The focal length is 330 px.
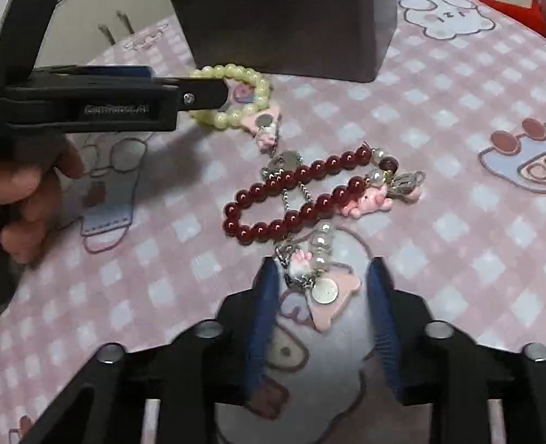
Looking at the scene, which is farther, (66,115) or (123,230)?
(123,230)

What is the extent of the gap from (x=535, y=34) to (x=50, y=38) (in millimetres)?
861

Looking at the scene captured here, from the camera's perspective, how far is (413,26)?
212 millimetres

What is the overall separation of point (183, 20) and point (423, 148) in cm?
18.3

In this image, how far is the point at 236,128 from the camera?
0.190 meters

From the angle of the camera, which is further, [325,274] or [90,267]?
[90,267]

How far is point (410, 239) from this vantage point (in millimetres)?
130

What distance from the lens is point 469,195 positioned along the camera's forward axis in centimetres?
13.2

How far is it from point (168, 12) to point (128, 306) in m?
0.980

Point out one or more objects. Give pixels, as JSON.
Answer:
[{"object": "dark red bead bracelet", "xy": [301, 195]}]

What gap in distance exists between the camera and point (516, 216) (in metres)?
0.120

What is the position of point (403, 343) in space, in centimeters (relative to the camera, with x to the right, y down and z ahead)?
(3.0, 3.0, 7.2)

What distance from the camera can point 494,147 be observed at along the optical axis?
0.141m

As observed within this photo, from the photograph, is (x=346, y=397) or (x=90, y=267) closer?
(x=346, y=397)

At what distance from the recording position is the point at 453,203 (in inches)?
5.21

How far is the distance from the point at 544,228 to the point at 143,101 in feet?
0.605

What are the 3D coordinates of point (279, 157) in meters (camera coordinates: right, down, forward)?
(0.003, -0.032, 0.167)

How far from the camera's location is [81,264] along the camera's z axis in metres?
0.164
